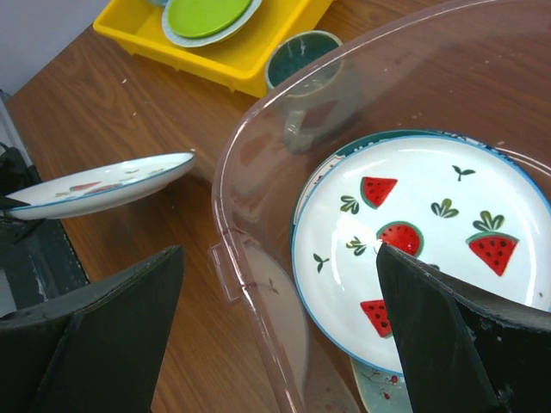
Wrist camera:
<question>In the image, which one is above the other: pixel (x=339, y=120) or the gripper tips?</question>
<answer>pixel (x=339, y=120)</answer>
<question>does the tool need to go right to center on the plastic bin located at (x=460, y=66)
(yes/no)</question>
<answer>yes</answer>
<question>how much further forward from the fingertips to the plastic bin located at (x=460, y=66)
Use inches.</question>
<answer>12.1 in</answer>
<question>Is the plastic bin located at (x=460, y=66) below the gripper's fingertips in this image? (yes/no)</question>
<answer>no</answer>
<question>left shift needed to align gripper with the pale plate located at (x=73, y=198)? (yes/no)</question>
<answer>yes</answer>
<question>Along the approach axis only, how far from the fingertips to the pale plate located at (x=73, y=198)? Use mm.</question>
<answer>102 mm</answer>
